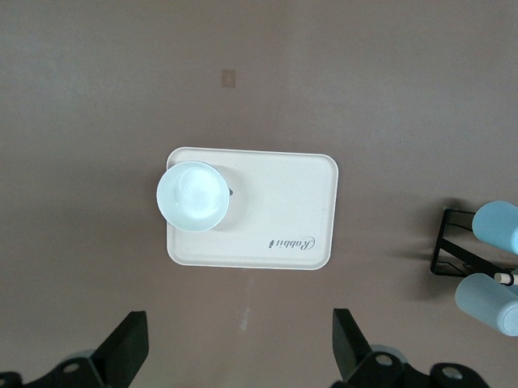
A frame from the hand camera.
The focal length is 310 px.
How wide does the white bowl measure in metres? -> 0.118
How far back from the lens is the white bowl in metres? -> 0.554
